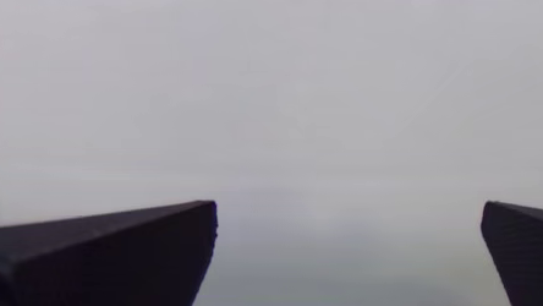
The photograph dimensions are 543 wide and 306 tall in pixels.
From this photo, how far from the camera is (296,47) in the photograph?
0.29m

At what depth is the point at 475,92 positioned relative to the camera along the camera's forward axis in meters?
0.31

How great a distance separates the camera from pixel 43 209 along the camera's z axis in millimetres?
344

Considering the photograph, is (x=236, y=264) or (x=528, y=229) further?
(x=236, y=264)

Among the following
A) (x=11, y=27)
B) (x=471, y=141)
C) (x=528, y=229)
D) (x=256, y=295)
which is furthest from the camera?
(x=256, y=295)

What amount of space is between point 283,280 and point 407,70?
8.55 inches

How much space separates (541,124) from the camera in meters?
0.33

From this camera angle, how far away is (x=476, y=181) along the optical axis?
1.151ft

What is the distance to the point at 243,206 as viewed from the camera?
34.8cm

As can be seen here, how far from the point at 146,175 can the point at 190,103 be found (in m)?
0.07

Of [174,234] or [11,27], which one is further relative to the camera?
[11,27]

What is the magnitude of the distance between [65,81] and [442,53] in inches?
11.69

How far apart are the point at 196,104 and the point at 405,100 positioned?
0.529ft

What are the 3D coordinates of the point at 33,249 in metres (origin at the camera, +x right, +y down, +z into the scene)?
(-0.037, 0.015, 0.055)

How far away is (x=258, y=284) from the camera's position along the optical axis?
0.38 metres

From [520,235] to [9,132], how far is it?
0.37 metres

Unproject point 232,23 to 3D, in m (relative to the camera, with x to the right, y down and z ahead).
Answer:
(-0.029, -0.090, 0.287)

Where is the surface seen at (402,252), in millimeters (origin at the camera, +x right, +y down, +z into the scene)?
(120, 96, 375)

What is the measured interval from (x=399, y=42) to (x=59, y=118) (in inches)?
10.88

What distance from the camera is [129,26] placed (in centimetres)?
28.5

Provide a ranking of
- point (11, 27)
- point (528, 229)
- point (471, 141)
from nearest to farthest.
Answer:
point (528, 229)
point (11, 27)
point (471, 141)

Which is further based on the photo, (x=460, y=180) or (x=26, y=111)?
(x=460, y=180)

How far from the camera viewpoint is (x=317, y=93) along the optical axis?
31.1 cm
